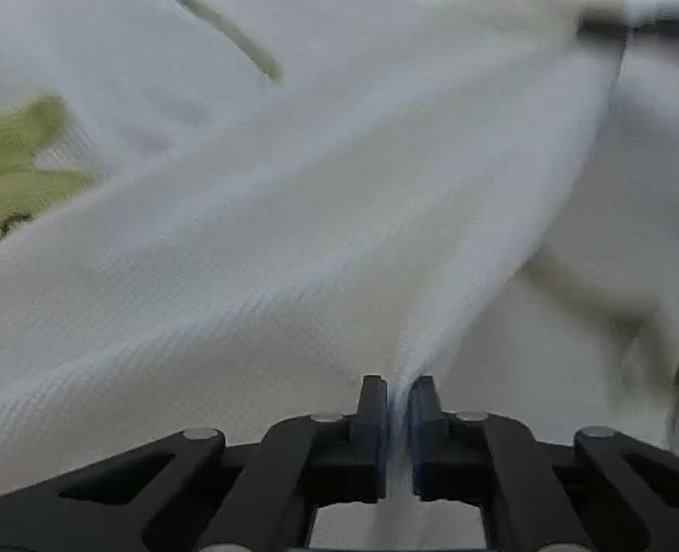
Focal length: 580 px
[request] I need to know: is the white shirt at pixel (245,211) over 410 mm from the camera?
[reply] nope
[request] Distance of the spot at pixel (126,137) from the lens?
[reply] about 241 mm
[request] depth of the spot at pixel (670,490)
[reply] about 75 mm
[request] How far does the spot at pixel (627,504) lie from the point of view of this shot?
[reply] about 68 mm
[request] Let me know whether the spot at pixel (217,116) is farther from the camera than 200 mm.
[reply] yep
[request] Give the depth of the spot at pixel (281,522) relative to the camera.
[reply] about 73 mm
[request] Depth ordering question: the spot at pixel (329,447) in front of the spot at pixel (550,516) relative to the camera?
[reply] nope
